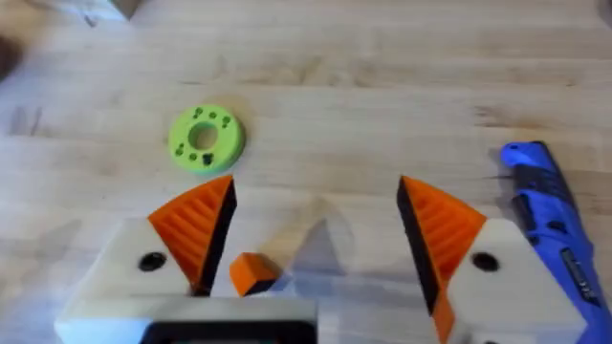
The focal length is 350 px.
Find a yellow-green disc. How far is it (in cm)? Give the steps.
Position in the image: (207, 161)
Edges: (171, 127), (241, 150)
Apparent span = √((241 − 171)² + (150 − 127)²) = 74 px
Actual span ≈ 9.3 cm
Distance = focal length × actual span / apparent span = 350 × 9.3 / 74 = 44.0 cm
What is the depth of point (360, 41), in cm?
45.5
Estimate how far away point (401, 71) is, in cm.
43.5
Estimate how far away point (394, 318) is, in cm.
35.3
